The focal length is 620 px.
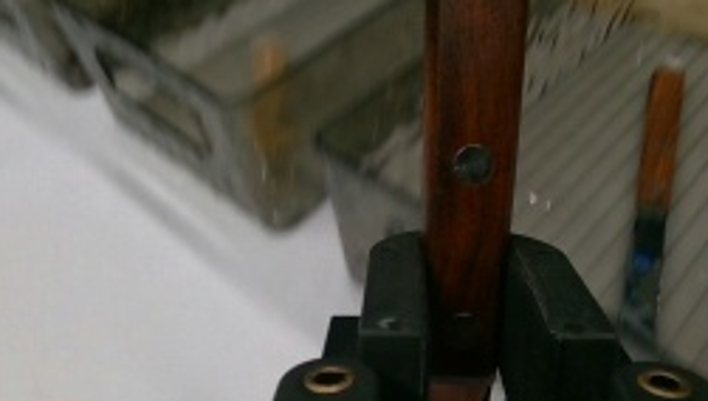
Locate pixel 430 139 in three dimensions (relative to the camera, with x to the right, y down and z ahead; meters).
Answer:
(0.011, -0.008, 0.085)

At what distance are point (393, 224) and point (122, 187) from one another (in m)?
0.182

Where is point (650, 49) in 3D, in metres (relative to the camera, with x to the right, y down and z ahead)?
(0.167, -0.085, 0.339)

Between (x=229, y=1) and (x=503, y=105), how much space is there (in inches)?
14.27

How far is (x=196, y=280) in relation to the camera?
274 mm

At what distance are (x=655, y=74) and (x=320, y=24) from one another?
205 mm

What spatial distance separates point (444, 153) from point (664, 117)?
25.1 cm

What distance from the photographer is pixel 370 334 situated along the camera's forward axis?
0.229ft

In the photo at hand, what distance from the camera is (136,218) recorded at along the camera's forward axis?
1.007 ft

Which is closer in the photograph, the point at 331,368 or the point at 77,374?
the point at 331,368

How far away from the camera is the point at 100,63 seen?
313 mm

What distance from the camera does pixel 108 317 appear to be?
26.8 centimetres

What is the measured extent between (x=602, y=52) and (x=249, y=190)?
21.4 cm

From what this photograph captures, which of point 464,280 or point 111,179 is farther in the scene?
point 111,179

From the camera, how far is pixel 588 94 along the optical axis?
0.319 meters

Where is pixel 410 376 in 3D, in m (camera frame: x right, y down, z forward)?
(0.007, 0.020, 0.070)

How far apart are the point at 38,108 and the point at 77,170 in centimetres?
7.5

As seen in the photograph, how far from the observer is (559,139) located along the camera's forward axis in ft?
0.982

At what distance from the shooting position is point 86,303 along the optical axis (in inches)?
10.84

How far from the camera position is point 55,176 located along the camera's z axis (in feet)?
1.113

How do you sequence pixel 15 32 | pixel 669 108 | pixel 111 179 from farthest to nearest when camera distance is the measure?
pixel 15 32
pixel 111 179
pixel 669 108

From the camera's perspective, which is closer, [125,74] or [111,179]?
[125,74]

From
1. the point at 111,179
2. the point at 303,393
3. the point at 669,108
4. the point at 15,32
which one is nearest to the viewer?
the point at 303,393
